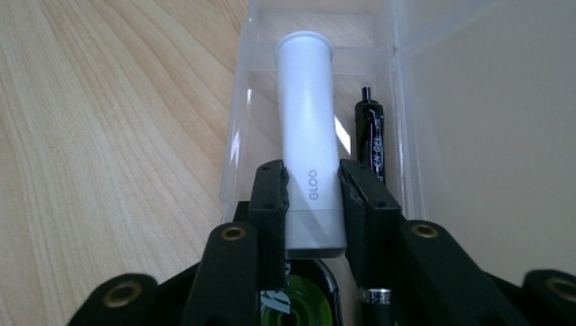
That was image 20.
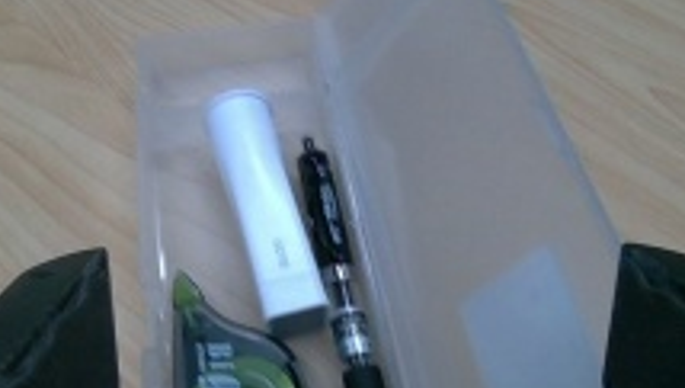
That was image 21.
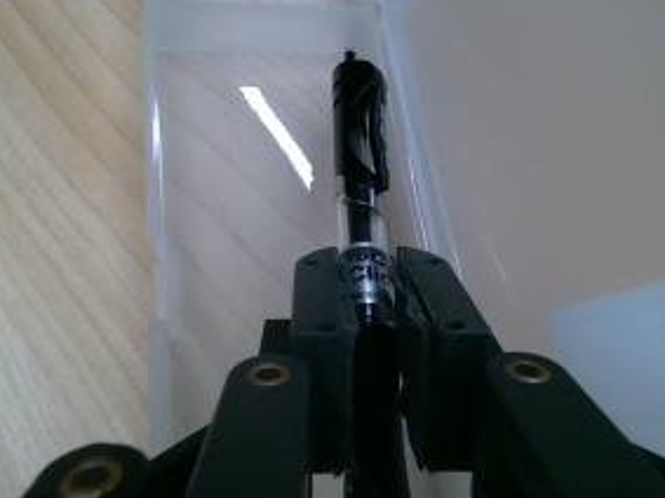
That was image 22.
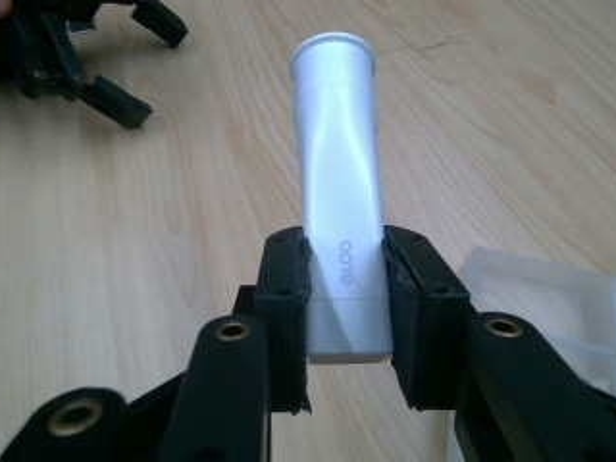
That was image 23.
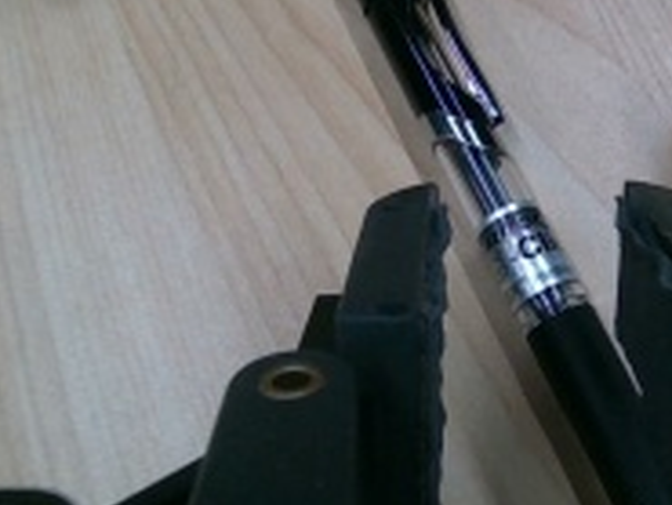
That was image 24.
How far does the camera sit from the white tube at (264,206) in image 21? ~22.7 centimetres
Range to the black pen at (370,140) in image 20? ~12.8 centimetres
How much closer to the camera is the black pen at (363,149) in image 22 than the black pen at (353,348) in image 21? 9.3 centimetres
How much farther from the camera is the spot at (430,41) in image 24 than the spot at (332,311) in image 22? 6.7 centimetres
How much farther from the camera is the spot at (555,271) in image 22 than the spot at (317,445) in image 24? 10.2 centimetres
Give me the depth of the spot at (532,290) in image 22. ~16.0 centimetres
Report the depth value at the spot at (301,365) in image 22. ~7.0 centimetres
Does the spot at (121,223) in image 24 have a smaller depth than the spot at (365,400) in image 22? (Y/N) N
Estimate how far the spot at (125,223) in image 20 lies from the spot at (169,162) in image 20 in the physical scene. ~3.2 centimetres
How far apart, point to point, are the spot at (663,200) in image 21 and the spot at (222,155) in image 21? ~15.8 centimetres
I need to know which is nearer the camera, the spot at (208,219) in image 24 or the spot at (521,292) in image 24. the spot at (521,292) in image 24
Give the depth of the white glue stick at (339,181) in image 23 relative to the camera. ~9.2 centimetres
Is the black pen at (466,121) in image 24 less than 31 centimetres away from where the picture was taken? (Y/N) Y
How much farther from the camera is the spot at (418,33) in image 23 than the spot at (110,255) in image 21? 12.4 centimetres
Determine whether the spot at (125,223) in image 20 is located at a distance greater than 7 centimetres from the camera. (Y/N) Y
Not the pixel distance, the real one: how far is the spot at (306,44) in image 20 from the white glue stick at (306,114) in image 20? ~2.5 centimetres
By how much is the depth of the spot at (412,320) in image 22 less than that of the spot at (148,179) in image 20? 5.4 centimetres
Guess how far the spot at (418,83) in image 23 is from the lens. ~32.7 centimetres
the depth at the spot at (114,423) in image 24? ~13.5 centimetres
